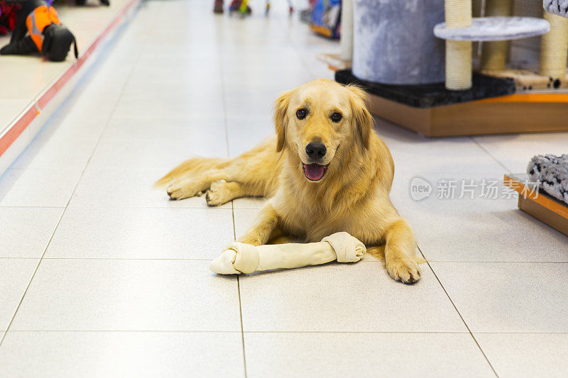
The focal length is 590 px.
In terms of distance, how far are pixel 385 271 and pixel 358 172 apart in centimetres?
39

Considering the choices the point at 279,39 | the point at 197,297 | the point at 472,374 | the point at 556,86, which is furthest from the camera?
the point at 279,39

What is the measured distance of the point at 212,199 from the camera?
8.80 ft

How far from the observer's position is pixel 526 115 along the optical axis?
3.78 meters

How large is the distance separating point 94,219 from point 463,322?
1549 mm

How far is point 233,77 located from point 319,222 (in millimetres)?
3181

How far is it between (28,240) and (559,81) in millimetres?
3254

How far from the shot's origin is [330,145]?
2078 mm

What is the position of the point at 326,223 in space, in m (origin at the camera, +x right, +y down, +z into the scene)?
(0.16, 0.13, 2.27)

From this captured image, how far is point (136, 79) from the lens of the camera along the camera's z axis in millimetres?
5031

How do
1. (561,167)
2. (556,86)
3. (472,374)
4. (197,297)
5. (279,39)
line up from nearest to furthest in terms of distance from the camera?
(472,374), (197,297), (561,167), (556,86), (279,39)

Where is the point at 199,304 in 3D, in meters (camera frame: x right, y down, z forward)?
(-0.27, 0.37, 1.91)

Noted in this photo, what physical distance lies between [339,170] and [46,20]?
297 cm

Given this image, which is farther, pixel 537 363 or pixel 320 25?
pixel 320 25

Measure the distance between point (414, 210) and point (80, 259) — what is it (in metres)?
1.46

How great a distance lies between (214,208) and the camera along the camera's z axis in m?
2.68

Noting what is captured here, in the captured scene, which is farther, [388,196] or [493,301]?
[388,196]

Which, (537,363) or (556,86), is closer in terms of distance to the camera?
(537,363)

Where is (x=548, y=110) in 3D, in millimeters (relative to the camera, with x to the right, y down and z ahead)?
(1697, -506, 3787)

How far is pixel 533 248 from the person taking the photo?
7.72ft

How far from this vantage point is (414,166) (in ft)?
10.7

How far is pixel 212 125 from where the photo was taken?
392cm

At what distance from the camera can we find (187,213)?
261cm
